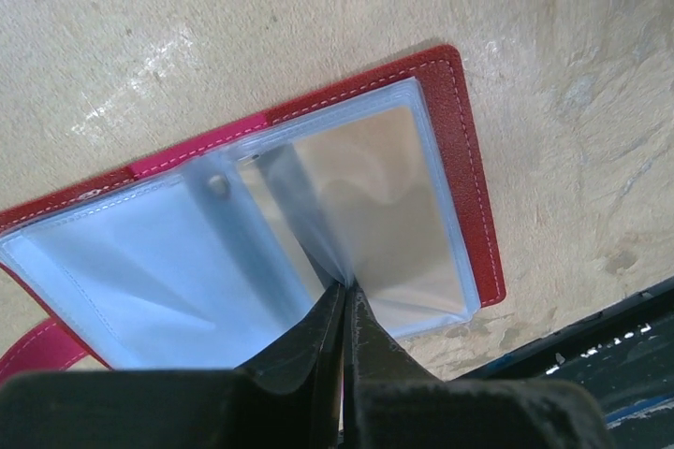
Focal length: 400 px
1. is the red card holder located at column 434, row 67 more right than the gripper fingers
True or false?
true
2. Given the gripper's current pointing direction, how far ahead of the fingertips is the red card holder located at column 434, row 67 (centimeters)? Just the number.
3.2
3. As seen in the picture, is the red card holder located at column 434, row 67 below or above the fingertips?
above
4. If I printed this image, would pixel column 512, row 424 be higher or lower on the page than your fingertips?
lower
